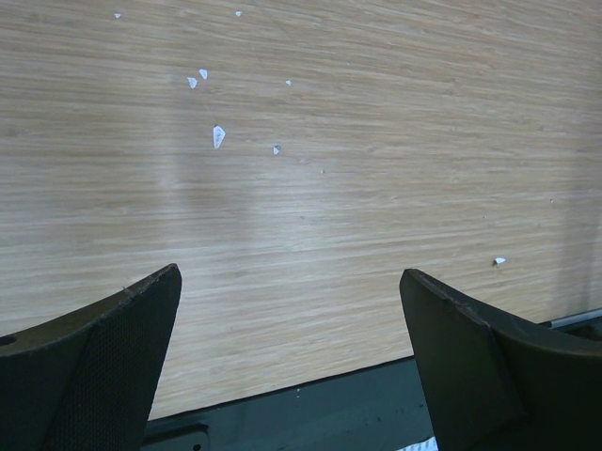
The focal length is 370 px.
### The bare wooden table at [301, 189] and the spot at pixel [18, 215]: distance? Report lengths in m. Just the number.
0.198

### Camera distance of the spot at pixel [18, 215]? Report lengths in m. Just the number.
0.234

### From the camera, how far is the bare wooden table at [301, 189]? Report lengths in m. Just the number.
0.310

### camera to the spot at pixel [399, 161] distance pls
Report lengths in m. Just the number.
0.346

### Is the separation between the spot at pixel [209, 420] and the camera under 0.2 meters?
no

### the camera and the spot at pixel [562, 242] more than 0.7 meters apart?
no

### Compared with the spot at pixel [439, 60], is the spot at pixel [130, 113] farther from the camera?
no

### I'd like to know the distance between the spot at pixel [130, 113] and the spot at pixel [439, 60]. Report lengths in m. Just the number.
0.276

